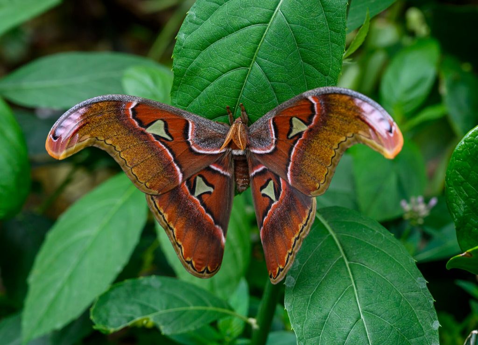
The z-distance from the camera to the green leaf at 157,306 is 0.434 m.
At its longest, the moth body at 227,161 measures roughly 0.177 m.
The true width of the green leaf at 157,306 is 0.034 m.
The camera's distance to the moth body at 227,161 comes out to 0.386 m.
